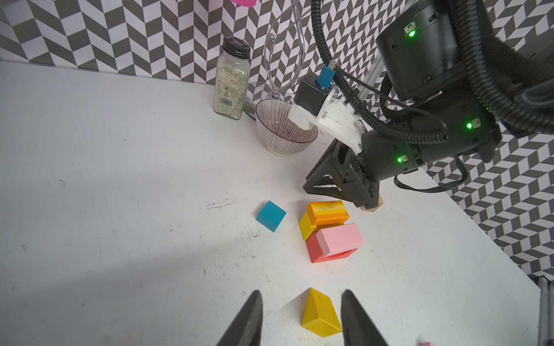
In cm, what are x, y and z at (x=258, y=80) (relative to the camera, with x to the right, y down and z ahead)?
(-10.6, -26.9, 50.7)

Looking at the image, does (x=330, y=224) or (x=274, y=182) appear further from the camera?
(x=274, y=182)

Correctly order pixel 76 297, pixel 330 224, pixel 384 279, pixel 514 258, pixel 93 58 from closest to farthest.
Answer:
1. pixel 76 297
2. pixel 330 224
3. pixel 384 279
4. pixel 93 58
5. pixel 514 258

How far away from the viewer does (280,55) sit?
0.494 meters

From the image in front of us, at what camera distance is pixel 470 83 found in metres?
0.153

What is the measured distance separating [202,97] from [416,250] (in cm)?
49.0

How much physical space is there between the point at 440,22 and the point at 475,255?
1.534 ft

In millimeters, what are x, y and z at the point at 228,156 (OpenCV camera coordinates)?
(-115, -50, 316)

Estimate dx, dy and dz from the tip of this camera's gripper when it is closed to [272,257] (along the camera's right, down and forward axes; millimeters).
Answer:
(-33, 29, 147)

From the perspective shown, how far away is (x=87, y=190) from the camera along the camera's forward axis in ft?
0.676

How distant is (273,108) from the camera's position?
1.223 ft

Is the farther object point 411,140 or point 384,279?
point 384,279

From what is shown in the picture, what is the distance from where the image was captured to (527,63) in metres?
0.132

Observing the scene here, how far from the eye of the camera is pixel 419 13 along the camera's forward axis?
0.146 m

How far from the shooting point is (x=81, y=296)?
158 mm

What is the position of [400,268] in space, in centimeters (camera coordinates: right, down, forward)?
(16.2, 11.9, 31.5)

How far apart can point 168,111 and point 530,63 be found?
0.423m

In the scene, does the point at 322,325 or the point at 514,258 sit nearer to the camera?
the point at 322,325

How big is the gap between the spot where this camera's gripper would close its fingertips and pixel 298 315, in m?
0.143

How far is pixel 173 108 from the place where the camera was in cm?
33.1

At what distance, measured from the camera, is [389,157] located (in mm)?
199

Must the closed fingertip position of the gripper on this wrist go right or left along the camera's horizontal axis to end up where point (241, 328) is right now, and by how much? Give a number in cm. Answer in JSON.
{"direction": "left", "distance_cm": 2.0}

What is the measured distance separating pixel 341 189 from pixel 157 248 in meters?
0.209

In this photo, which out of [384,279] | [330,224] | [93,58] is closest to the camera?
[330,224]

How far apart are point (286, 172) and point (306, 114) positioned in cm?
14.9

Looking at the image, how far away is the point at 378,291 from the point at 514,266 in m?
0.448

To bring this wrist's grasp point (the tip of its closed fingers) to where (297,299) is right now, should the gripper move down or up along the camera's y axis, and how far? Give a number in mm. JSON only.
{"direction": "down", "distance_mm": 67}
